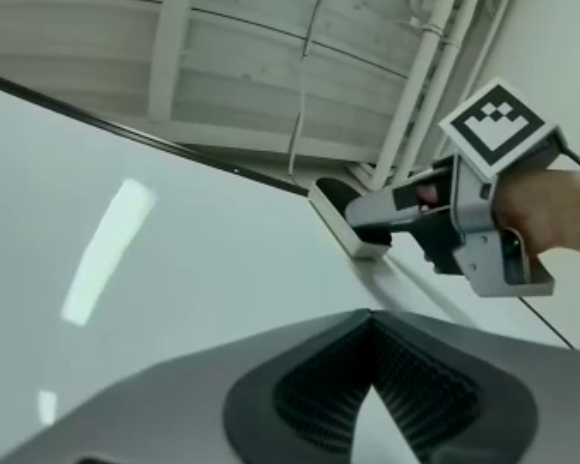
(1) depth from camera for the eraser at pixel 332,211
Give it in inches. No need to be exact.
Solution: 11
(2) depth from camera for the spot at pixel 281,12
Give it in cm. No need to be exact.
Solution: 104
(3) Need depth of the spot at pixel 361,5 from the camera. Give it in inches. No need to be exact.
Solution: 42
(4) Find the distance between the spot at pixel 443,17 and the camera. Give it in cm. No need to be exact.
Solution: 85
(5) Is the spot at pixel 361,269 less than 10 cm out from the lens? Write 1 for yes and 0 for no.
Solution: 0
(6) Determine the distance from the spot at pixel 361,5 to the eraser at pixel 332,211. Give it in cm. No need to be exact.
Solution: 146
